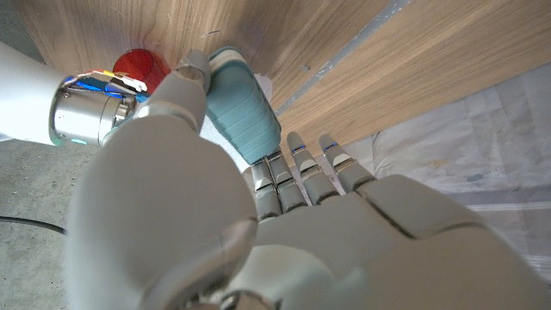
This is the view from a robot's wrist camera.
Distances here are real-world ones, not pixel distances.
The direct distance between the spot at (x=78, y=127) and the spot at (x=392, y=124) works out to fifty-nine centimetres.
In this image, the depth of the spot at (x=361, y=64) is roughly thirty-four centimetres.
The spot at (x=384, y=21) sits twenty-seven centimetres from the camera.
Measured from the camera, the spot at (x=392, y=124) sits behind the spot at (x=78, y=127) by twenty-eight centimetres.
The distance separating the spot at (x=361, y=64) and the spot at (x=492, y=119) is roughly twenty-five centimetres.
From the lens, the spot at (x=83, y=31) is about thirty-three centimetres away.
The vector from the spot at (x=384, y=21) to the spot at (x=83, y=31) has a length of forty-nine centimetres.
